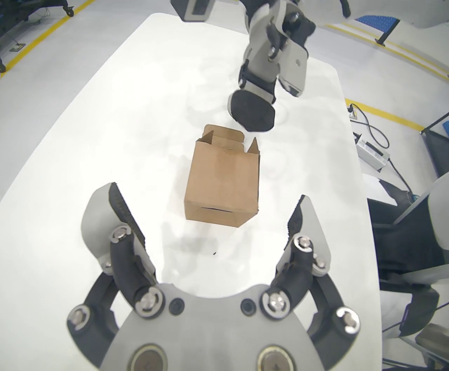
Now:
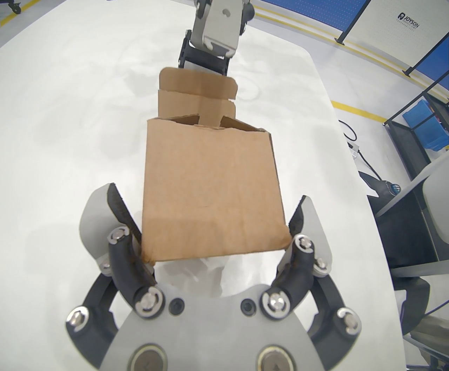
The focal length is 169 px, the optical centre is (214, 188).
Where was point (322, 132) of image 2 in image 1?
[335, 147]
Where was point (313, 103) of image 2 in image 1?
[332, 120]
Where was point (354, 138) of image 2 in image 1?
[386, 146]
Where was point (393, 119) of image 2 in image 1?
[431, 128]
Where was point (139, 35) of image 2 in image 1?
[196, 66]
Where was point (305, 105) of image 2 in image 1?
[324, 123]
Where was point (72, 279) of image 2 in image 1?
[167, 228]
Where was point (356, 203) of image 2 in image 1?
[356, 204]
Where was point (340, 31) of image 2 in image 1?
[381, 32]
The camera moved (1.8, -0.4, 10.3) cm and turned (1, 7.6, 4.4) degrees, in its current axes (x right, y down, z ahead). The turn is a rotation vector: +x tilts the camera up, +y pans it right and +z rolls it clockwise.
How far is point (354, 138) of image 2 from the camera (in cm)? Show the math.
Match in image 1: (386, 146)
Lens distortion: too large to triangulate
Depth by eye ≈ 130.2 cm
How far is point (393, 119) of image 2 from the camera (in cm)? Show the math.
Match in image 1: (431, 128)
Lens distortion: too large to triangulate
Depth by eye ≈ 155.4 cm
